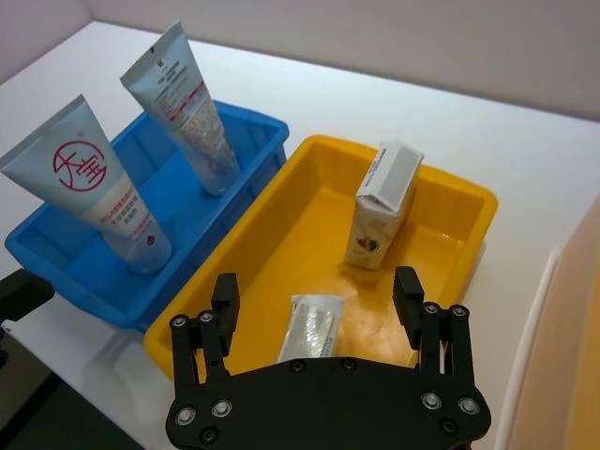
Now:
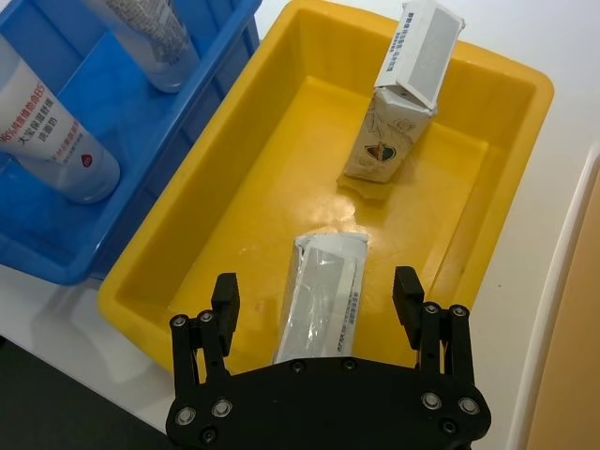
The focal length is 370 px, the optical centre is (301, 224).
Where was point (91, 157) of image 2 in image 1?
[154, 238]
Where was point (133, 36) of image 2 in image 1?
[197, 156]
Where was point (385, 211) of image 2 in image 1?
[377, 293]
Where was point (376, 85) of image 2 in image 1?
[357, 195]
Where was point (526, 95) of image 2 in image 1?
[478, 205]
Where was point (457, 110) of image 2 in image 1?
[434, 215]
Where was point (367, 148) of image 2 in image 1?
[358, 240]
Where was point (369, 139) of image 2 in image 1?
[357, 233]
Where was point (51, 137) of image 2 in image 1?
[131, 221]
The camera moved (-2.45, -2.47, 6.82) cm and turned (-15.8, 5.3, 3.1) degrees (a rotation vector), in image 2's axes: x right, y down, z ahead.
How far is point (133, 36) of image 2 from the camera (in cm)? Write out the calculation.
In image 1: (197, 156)
Lens distortion: small
Corrected for the turn = (197, 156) rotated by (15.8, -5.3, -3.1) degrees = (140, 45)
Shift in y = 45 − 36 = 9 px, too small to triangulate
Depth by eye ≈ 25.6 cm
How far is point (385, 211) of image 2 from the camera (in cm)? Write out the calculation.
In image 1: (377, 293)
Lens distortion: small
Corrected for the turn = (377, 293) rotated by (15.8, -5.3, -3.1) degrees = (342, 187)
Shift in x = 342 − 385 = -43 px
Pixels from centre = 342 − 301 = 41 px
Depth = (focal length × move right − pixels from centre × move ahead) ÷ shift = (370 × (-2.45) − 41 × 6.82) ÷ (-43) = (-906.5 − 279.62) ÷ (-43) = -1186.12 ÷ (-43) = 27.6 cm
